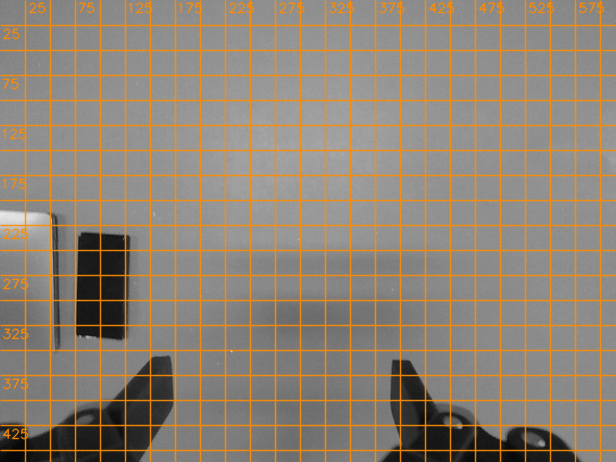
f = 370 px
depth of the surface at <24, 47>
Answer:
It's roughly 52.0 cm from the lens.
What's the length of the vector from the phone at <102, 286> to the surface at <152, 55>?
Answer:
My estimate is 34.0 cm.
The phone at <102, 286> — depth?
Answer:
The camera is 54.3 cm from the phone at <102, 286>.
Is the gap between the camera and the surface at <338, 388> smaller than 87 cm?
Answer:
yep
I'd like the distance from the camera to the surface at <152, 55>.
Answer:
Depth: 52.0 cm.
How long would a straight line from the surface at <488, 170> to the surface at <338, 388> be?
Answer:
I'd say 39.1 cm.
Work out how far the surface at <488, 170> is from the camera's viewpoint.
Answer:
That's 53.4 cm.
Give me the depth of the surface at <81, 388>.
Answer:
The depth is 56.8 cm.
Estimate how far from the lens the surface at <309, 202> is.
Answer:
53.9 cm.
